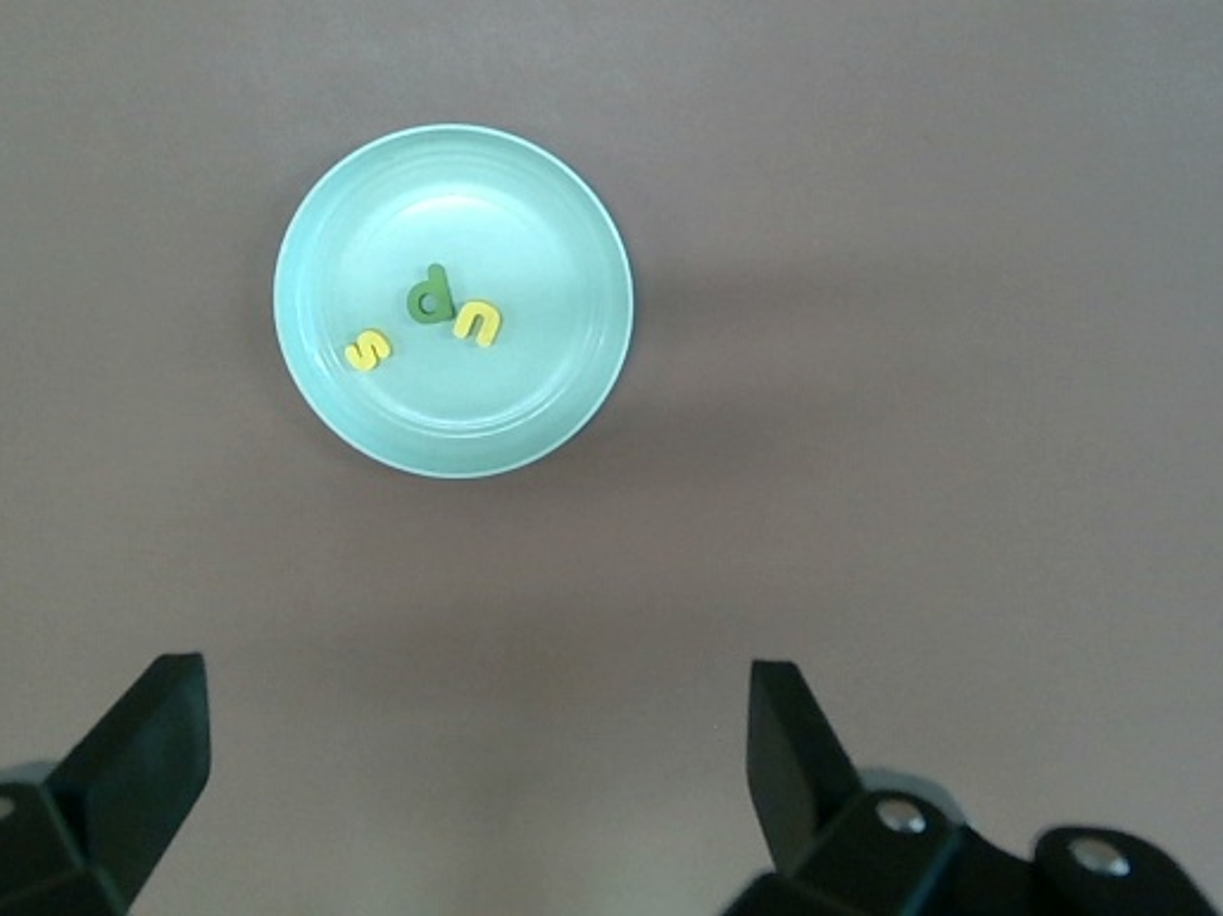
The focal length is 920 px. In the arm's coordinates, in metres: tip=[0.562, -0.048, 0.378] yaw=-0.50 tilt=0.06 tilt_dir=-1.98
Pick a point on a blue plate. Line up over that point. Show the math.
Blue plate: pixel (455, 279)
Going straight down, the gripper lands at: (519, 335)
Offset right in the picture: about -0.036 m
Offset up in the picture: about 0.033 m
Picture right, in the arm's axes = (cos(yaw), sin(yaw)) = (cos(-0.50), sin(-0.50)) = (0.878, -0.479)
Picture up, in the arm's axes = (-sin(yaw), cos(yaw)) = (0.479, 0.878)
Move = offset right * picture right + offset up * picture up = -0.036 * (0.878, -0.479) + 0.033 * (0.479, 0.878) = (-0.016, 0.046) m
Goal = tip + move = (0.562, -0.048) + (-0.016, 0.046) = (0.546, -0.002) m
Length of the move = sqrt((-0.016)^2 + 0.046^2) = 0.049 m
Lined up to begin with (within 0.02 m)? 0.049 >= 0.02, so no
